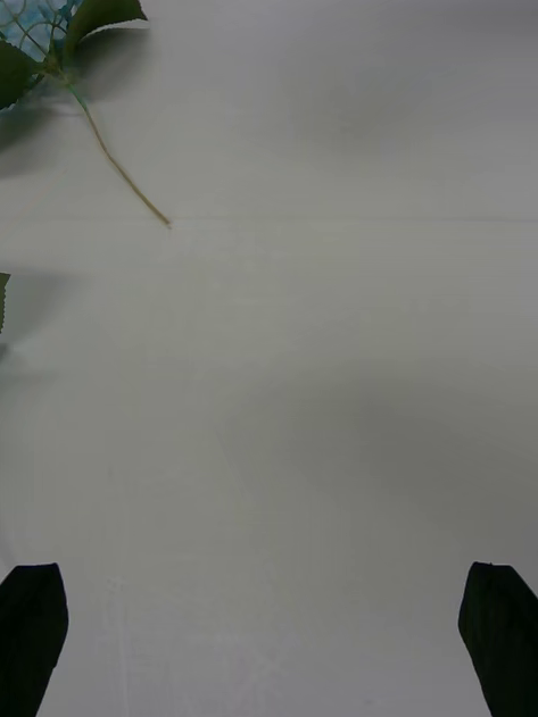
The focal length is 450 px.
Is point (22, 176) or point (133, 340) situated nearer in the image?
point (133, 340)

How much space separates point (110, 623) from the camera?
286 mm

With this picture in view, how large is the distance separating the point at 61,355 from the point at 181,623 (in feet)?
0.69

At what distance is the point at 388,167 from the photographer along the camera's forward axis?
38.9 cm

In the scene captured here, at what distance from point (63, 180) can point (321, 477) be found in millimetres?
342

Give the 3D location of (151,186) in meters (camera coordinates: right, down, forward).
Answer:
(-0.103, -0.152, 0.392)

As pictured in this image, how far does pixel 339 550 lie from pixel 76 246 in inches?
12.47

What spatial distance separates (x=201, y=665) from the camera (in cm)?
27.7

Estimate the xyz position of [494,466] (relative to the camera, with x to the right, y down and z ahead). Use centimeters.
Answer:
(15.6, 7.5, 30.8)

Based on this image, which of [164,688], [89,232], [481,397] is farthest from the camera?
[89,232]

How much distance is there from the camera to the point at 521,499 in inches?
11.83

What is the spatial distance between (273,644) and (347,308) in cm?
23.8

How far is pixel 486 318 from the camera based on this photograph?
34.2cm

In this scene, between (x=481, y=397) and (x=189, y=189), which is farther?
(x=189, y=189)

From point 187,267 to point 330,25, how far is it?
12.02 inches

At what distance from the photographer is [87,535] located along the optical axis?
0.30m

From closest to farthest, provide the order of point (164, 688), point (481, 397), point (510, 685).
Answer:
1. point (510, 685)
2. point (164, 688)
3. point (481, 397)

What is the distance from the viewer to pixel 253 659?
0.908 ft

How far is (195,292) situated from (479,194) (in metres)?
0.25

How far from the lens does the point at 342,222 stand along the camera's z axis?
0.37m

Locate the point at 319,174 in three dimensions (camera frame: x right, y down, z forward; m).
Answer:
(0.044, -0.162, 0.389)

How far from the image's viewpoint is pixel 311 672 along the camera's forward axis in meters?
0.27
